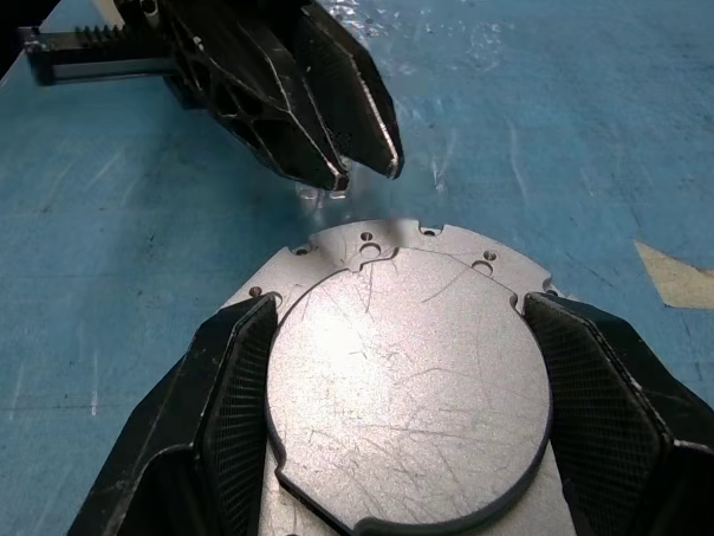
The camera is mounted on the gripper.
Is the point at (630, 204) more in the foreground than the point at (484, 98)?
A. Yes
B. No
A
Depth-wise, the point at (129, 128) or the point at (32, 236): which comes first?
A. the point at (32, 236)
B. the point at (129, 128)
A
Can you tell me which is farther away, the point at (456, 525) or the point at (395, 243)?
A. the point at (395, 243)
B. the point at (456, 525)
A
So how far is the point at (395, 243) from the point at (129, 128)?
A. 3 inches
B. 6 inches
B
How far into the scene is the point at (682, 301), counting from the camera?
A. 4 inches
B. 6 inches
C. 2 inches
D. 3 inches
B
